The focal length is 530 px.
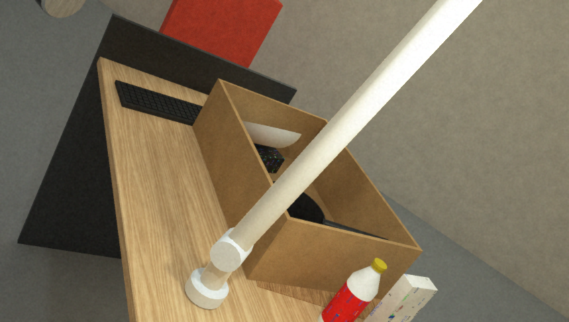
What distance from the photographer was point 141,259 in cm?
98.4

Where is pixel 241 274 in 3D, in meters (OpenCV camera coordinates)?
(-0.091, 0.237, 1.105)

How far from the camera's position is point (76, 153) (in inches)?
70.21

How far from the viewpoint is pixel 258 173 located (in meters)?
1.168

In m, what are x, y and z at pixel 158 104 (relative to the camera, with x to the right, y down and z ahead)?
(-0.364, -0.163, 1.514)

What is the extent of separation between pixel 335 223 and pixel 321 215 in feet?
0.144

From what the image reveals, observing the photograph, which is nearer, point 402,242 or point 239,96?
point 402,242

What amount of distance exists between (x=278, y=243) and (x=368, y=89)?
416 mm

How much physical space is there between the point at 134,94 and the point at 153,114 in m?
0.079

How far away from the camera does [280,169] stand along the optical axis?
1.620 metres

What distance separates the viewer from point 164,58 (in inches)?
66.35

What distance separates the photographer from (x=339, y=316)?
42.20 inches

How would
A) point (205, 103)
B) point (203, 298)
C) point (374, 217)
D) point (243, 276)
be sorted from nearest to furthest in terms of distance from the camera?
point (203, 298) < point (243, 276) < point (374, 217) < point (205, 103)

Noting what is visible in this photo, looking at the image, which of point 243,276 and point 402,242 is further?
point 402,242

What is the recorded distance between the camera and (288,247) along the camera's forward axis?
3.551ft

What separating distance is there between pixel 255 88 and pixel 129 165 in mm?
743

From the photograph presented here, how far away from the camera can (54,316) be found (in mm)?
1750
